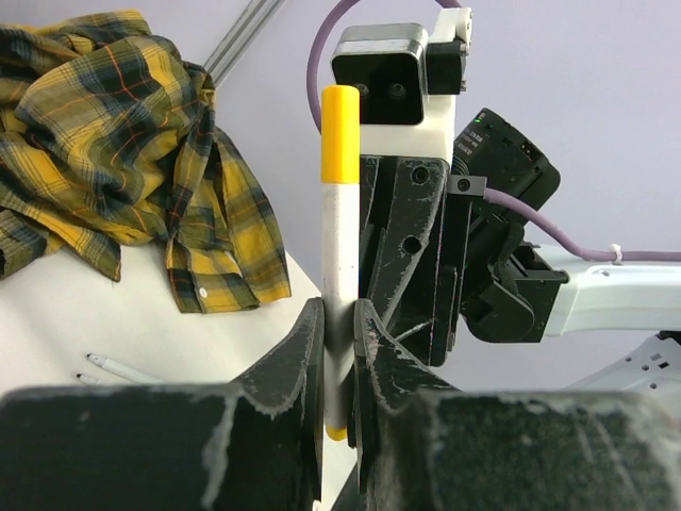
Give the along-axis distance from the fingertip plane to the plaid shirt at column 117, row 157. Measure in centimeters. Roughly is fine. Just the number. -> 27
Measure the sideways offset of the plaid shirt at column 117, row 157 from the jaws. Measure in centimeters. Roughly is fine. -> 23 left
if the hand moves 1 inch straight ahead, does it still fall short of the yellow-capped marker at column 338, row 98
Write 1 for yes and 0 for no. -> 1
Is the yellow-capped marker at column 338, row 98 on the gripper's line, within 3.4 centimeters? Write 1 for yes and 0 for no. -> 0
